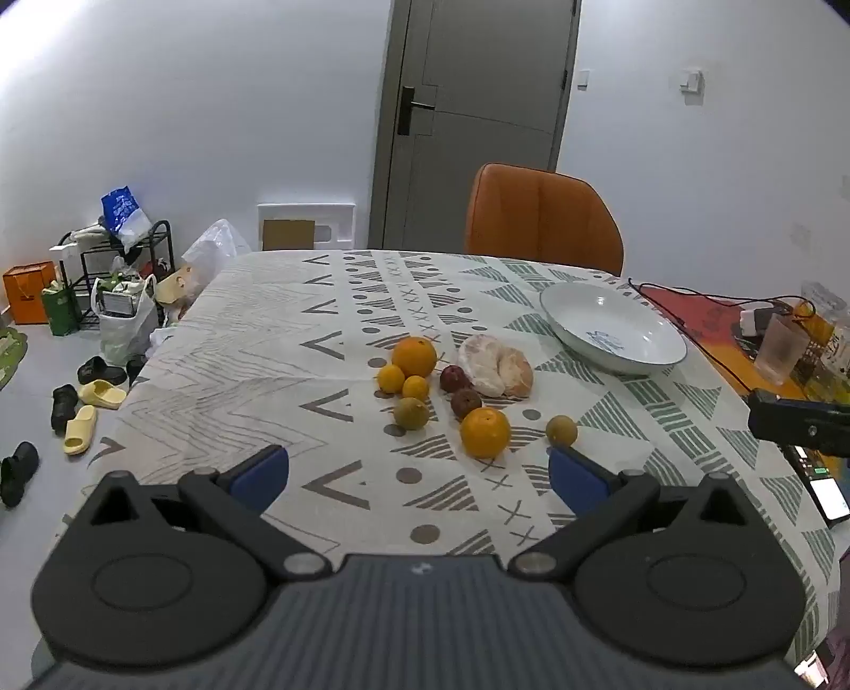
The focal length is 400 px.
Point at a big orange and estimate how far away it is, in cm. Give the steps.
Position in the image: (485, 430)
Edges: (485, 407), (485, 458)
Size in pixels = 458 − 407 = 51 px
Actual size ≈ 3.7 cm
Distance = focal length × actual size ÷ size in pixels = 400 × 3.7 ÷ 51 = 29.0 cm
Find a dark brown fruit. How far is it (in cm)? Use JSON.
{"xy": [465, 401], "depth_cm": 31.9}
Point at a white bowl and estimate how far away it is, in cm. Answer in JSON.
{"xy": [606, 327], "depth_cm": 50.1}
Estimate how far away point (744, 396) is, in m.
0.414
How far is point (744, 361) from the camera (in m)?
0.511
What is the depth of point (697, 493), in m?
0.073
